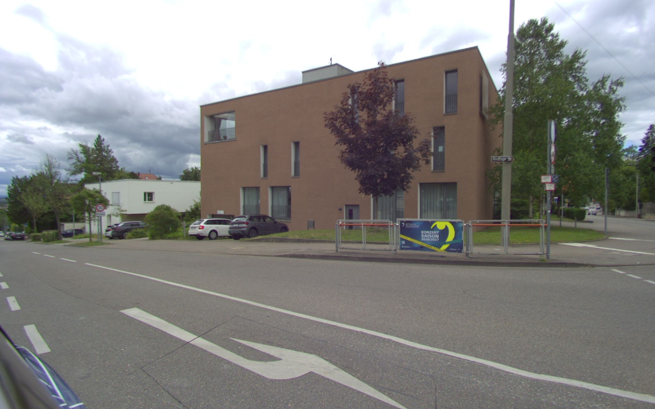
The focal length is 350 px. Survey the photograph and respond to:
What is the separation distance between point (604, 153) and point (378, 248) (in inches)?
574

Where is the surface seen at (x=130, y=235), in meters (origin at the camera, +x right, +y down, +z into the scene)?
(-19.20, 2.91, 33.80)

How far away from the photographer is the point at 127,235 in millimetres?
33579

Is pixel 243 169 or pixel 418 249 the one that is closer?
pixel 418 249

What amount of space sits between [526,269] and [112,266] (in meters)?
12.7

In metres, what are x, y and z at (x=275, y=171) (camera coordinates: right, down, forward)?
(-3.98, -2.46, 26.75)

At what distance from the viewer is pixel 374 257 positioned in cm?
1056

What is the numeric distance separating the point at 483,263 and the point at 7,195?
8532cm

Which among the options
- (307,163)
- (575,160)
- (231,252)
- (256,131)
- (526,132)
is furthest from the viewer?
(256,131)

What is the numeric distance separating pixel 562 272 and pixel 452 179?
1208cm

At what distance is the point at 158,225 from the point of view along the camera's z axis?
29066 millimetres

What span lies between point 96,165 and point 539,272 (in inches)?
3554

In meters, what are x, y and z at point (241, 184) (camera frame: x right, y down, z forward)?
(-7.09, -1.59, 28.66)

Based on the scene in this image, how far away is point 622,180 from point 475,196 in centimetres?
747

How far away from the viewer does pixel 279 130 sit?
86.8ft

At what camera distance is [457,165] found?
1975 cm

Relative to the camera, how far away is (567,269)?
865 centimetres

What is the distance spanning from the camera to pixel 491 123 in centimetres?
2164

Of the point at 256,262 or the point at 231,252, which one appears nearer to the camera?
the point at 256,262

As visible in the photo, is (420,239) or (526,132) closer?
(420,239)

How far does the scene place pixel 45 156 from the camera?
35.0 m

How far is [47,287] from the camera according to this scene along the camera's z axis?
7.96m

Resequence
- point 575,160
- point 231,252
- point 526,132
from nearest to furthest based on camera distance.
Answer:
point 231,252 < point 575,160 < point 526,132
